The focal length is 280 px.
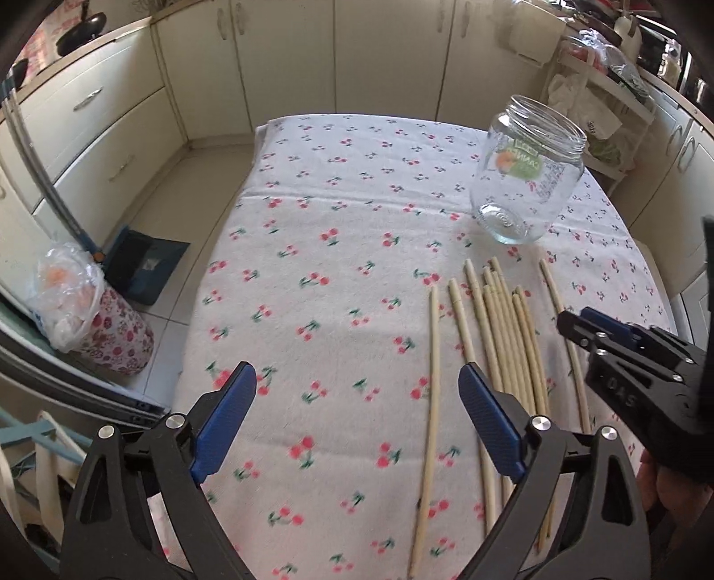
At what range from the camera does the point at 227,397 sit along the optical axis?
0.084 metres

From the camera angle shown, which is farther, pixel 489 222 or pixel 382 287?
pixel 489 222

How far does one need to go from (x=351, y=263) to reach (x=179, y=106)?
1296 millimetres

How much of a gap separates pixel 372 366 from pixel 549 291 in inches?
6.55

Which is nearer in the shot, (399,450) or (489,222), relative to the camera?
(399,450)

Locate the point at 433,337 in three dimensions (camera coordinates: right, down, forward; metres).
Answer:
(0.051, 0.030, 0.171)

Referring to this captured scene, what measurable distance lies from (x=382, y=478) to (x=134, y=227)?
3.894 ft

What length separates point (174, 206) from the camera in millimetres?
865

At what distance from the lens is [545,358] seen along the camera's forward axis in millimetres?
163

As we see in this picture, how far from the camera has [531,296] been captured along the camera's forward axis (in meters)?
0.192

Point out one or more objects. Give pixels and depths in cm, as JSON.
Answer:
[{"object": "cherry-print clothed table", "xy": [338, 249], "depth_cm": 20.7}, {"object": "pale tiled floor", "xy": [178, 188], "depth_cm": 92.4}]

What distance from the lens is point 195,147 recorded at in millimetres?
1057

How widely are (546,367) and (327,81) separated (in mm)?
1036

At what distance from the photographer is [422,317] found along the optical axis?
18.0cm

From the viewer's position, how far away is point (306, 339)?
168 mm

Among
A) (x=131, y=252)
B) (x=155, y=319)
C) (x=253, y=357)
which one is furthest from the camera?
(x=155, y=319)

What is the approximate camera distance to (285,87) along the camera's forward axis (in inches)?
31.51

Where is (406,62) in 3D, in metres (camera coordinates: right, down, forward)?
(0.171, -0.756, 0.667)
